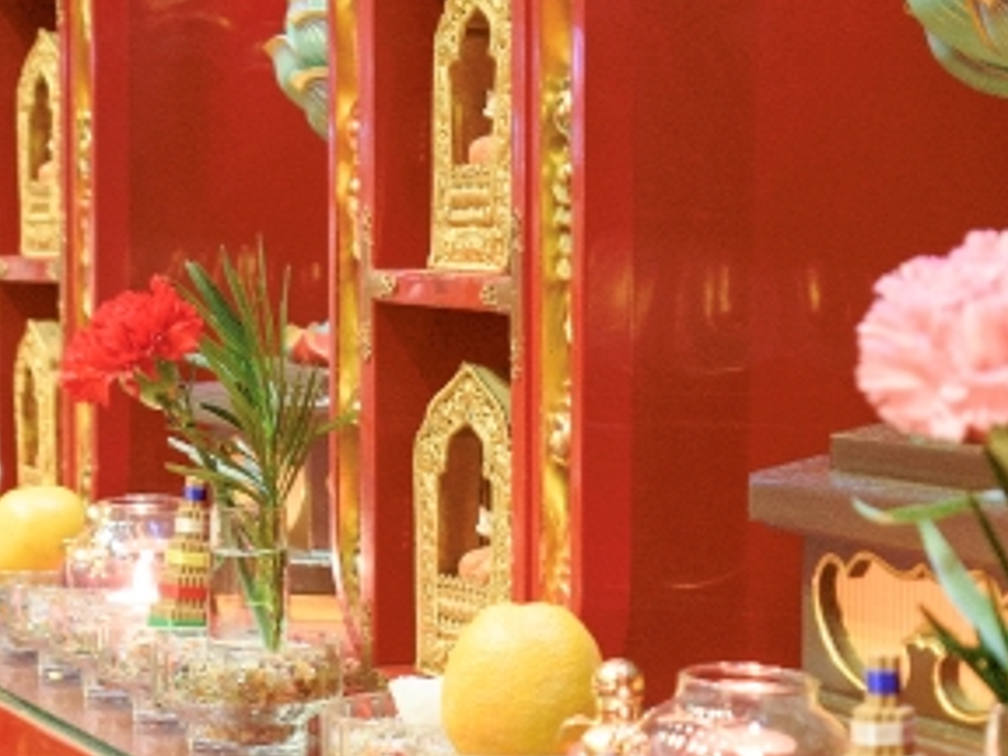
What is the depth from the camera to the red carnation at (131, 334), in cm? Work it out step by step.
Edge pixels: (61, 386), (193, 309)
Physical size parallel to the image plane ≈ 10.7 cm
Size in pixels = √((193 − 61)² + (386 − 309)²) = 153 px
Focal length ≈ 2860 px
Distance = focal length × physical size ÷ size in pixels = 2860 × 10.7 ÷ 153 = 200.0 cm
